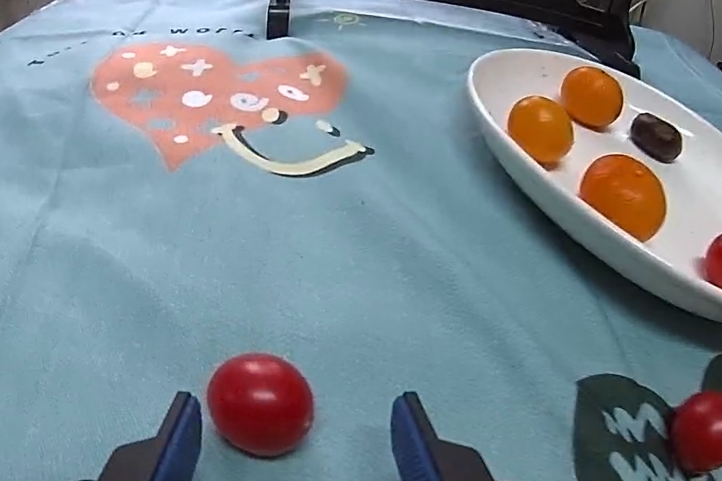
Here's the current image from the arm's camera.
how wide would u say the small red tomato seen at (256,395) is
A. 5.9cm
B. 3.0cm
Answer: B
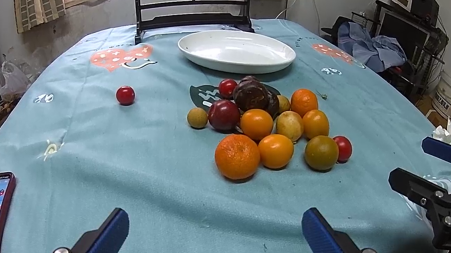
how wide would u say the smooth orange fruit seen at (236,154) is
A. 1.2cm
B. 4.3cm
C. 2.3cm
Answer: B
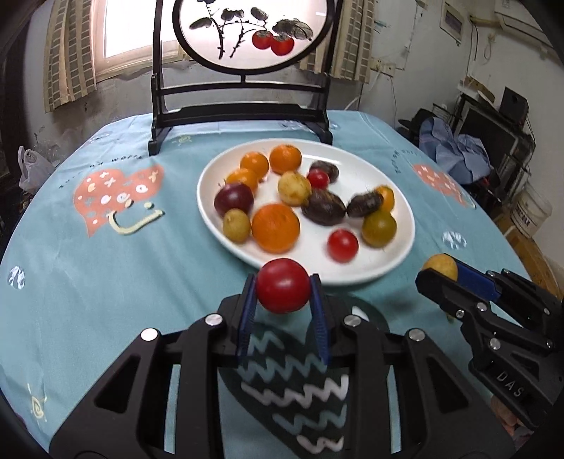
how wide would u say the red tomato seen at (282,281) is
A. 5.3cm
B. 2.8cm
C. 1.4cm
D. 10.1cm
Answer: B
